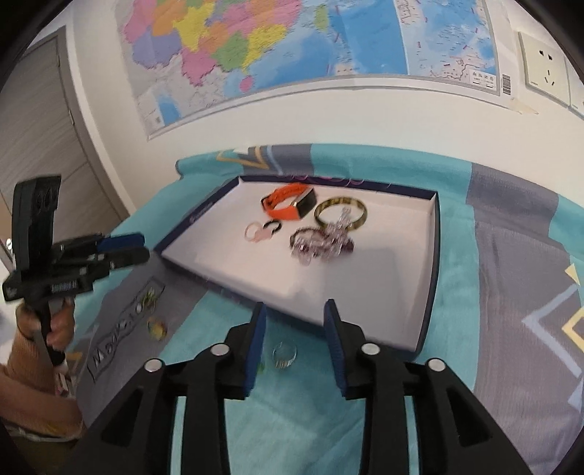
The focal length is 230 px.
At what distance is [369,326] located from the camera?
15.5cm

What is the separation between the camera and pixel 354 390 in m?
0.063

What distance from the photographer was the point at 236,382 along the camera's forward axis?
0.064m

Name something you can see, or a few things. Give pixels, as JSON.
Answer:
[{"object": "clear ring", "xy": [284, 353]}]

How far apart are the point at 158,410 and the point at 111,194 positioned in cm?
153.8

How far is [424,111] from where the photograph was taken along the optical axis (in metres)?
0.220

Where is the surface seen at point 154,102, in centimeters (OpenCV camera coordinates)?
(-40.7, -44.0, 44.9)

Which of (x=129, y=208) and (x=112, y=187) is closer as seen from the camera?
(x=112, y=187)

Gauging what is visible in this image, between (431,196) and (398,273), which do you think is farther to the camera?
(431,196)

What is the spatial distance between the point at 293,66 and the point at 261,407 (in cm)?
42.2

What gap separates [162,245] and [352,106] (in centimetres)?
33.0

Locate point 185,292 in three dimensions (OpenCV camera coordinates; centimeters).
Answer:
(-11.9, 4.4, 22.3)

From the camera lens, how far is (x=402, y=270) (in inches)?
7.20

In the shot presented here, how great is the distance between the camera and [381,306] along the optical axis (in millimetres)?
165

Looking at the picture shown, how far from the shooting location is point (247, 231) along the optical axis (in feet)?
0.894

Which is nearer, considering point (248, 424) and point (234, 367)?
point (234, 367)

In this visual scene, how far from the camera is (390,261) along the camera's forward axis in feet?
0.634

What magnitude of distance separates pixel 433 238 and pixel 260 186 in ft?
0.837
